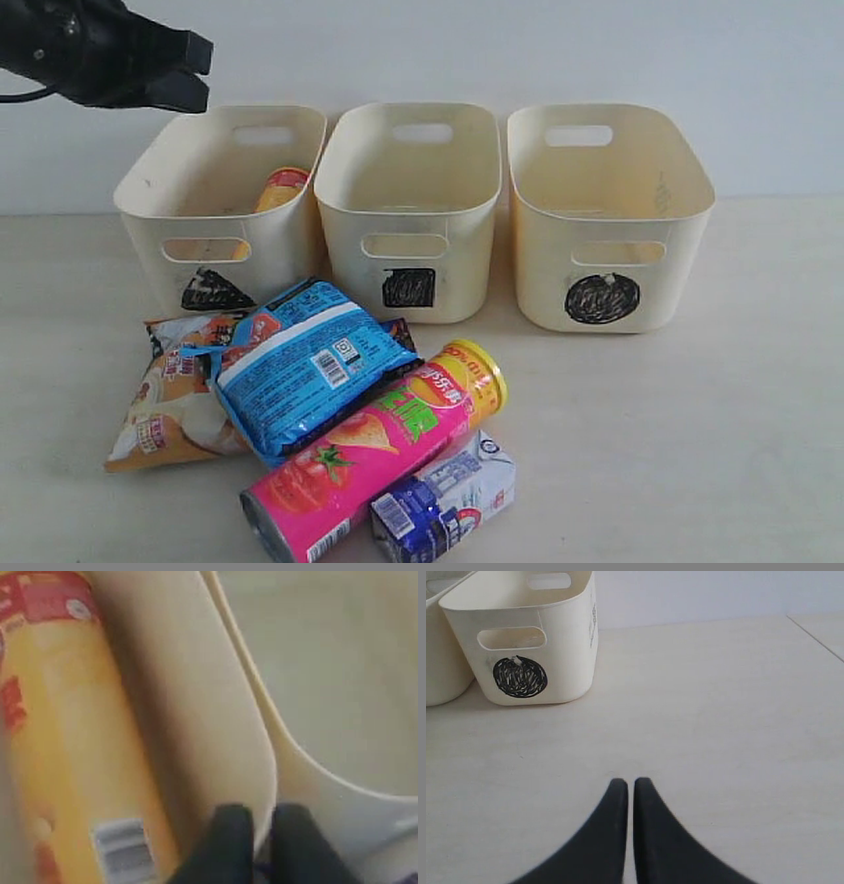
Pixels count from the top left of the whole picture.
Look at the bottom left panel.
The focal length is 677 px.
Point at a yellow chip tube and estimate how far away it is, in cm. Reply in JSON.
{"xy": [69, 745], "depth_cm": 33.1}
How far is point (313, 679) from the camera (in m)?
0.461
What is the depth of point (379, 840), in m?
0.366
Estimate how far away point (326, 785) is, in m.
0.273
